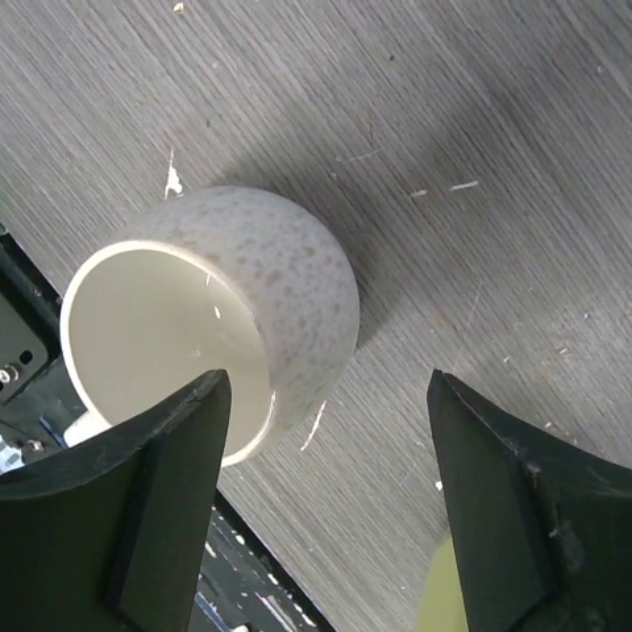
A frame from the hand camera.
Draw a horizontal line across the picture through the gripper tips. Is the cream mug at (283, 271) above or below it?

In the picture, the cream mug at (283, 271) is above the gripper tips.

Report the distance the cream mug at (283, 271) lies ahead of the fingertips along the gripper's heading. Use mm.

30 mm or so.

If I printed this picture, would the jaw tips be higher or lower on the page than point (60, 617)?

In the picture, the jaw tips appear higher than point (60, 617).

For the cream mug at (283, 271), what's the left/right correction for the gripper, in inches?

Maybe 0.5 in to the left.

